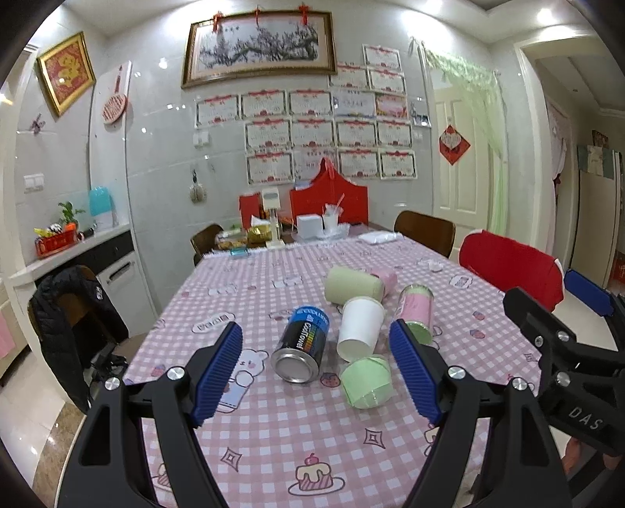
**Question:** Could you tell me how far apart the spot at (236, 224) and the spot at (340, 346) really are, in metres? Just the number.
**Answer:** 1.203

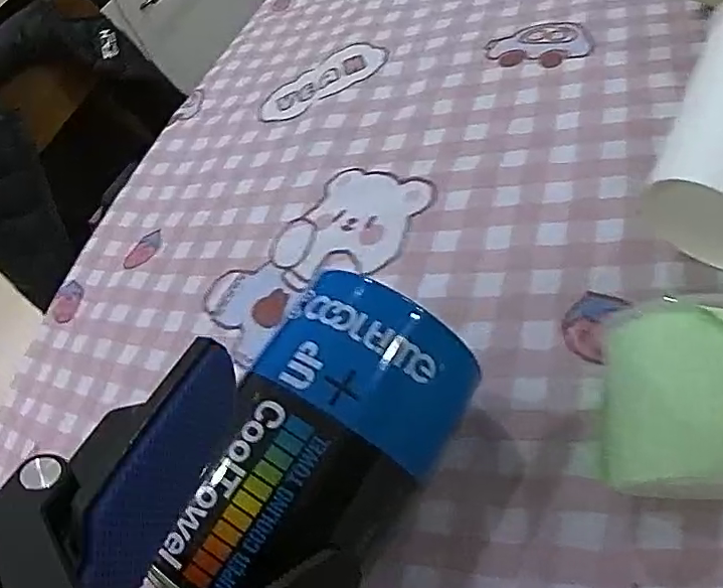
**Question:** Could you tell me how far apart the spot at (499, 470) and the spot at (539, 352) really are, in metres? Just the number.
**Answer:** 0.046

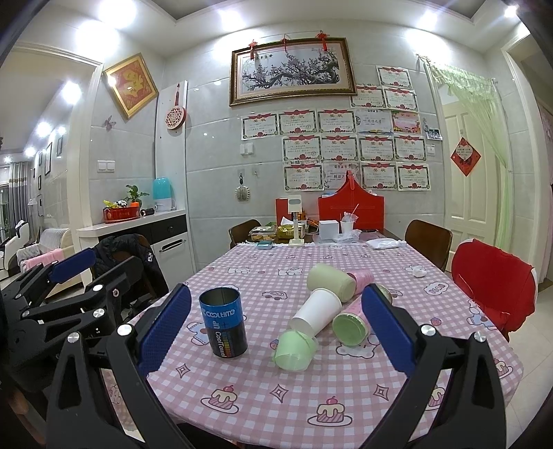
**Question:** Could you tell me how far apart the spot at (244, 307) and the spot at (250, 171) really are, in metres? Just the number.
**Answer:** 1.210

